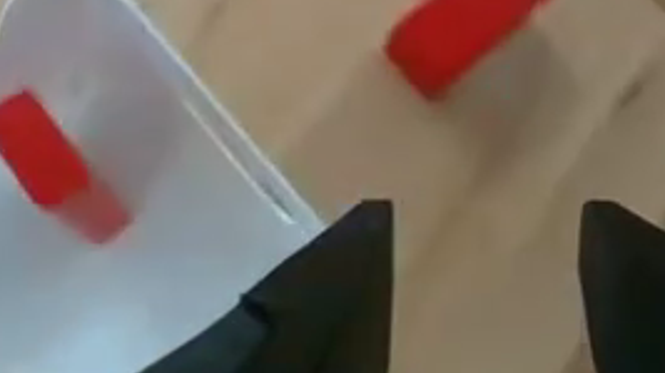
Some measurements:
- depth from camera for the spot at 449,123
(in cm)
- Approximately 32.0 centimeters.
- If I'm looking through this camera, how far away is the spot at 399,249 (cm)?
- Estimated at 31.1 centimeters.
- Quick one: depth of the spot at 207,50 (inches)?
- Roughly 12.4 inches.
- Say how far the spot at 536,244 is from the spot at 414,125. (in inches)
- Looks like 2.7 inches.
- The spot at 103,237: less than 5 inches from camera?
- No
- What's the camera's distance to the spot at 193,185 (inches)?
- The depth is 12.1 inches.
